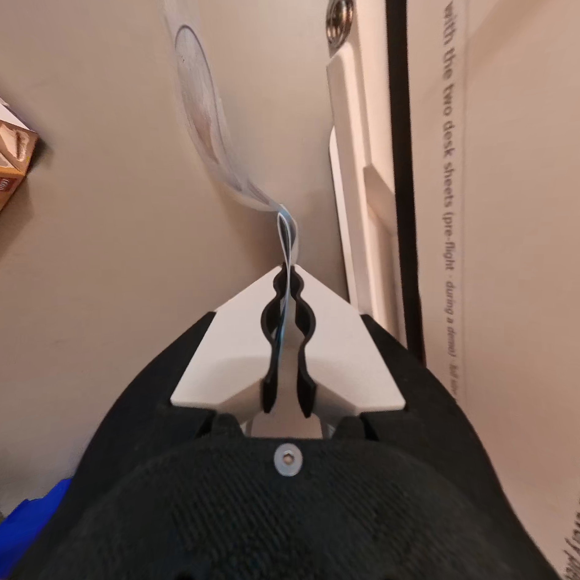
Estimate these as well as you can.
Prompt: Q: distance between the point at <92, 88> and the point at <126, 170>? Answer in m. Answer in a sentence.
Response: A straight line from the point at <92, 88> to the point at <126, 170> would be 0.061 m long.

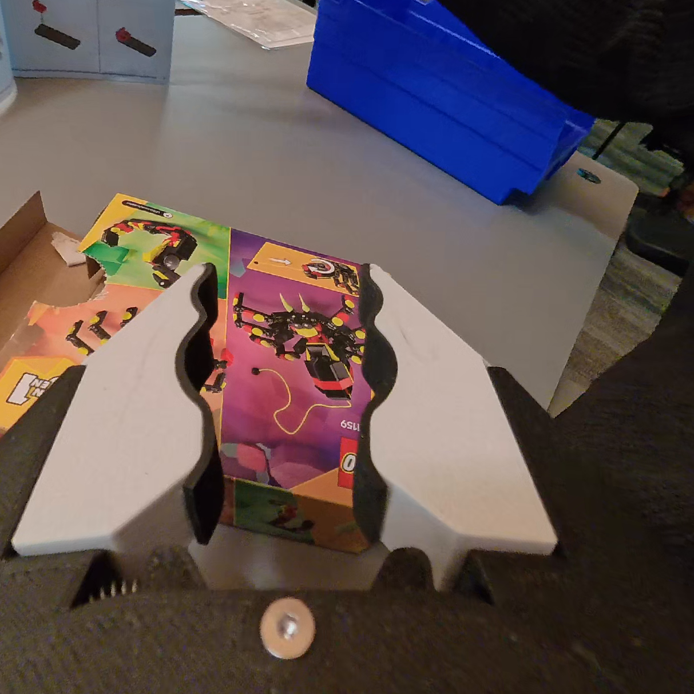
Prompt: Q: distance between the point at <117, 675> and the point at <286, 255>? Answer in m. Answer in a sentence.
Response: A straight line from the point at <117, 675> to the point at <286, 255> would be 0.212 m long.

